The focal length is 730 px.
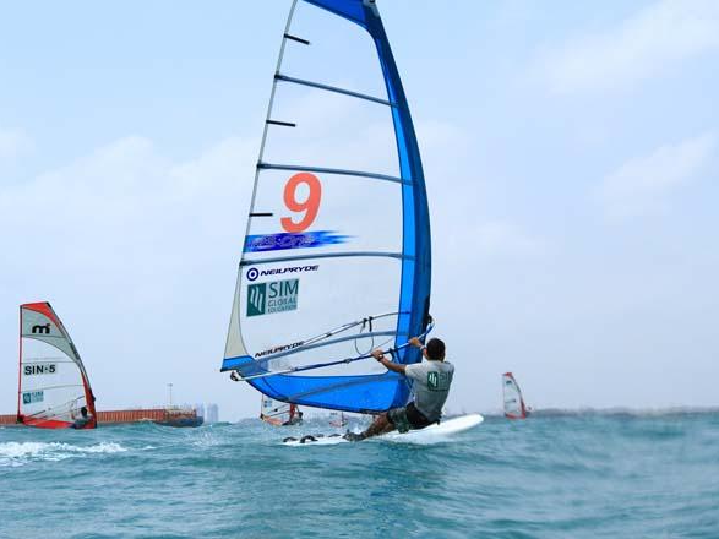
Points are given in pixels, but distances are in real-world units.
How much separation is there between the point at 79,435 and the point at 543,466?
45.3 feet

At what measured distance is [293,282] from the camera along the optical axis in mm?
10644

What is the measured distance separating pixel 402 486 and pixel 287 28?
23.6ft

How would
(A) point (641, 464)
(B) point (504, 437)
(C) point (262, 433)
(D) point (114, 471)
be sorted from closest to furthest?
(A) point (641, 464) → (D) point (114, 471) → (B) point (504, 437) → (C) point (262, 433)

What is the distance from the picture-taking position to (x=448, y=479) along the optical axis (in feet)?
22.8

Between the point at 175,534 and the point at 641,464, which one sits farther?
the point at 641,464

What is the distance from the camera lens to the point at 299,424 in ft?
115

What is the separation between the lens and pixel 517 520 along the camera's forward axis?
5.50 metres

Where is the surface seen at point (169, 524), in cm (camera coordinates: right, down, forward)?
(-139, 188, 535)

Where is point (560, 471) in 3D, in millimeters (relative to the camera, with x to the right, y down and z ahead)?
(1874, 1881, 6895)

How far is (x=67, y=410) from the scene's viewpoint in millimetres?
25416

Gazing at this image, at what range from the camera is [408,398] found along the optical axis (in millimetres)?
11350

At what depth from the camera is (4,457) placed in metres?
11.0

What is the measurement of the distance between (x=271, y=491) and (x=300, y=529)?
143cm

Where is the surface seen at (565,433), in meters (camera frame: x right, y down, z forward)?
(2.09, 1.66, 7.51)

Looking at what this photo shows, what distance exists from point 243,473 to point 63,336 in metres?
19.8

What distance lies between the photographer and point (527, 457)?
26.5ft

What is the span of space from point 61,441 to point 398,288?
8.23 meters

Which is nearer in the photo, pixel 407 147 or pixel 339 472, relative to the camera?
pixel 339 472

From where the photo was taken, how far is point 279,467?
772 centimetres

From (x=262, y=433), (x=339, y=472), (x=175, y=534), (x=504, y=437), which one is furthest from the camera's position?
(x=262, y=433)

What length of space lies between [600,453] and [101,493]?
4633 millimetres

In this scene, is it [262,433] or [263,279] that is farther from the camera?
[262,433]
